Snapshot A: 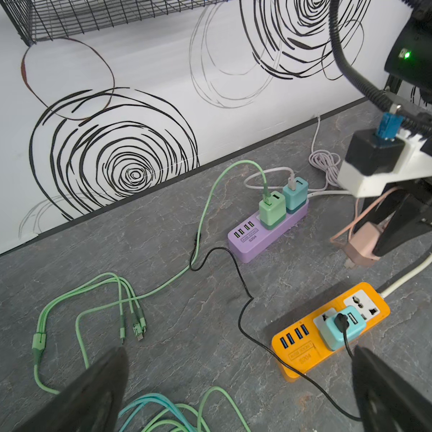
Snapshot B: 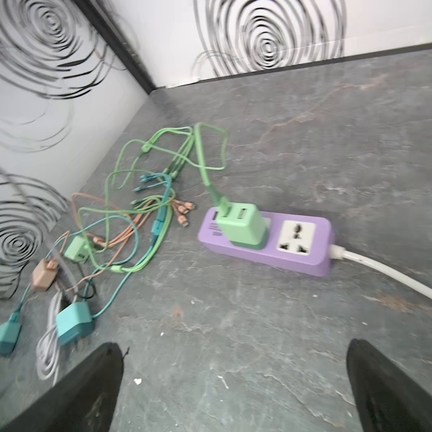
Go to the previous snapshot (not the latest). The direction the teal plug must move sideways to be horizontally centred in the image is left.
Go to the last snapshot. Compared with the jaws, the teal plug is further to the left in the image.
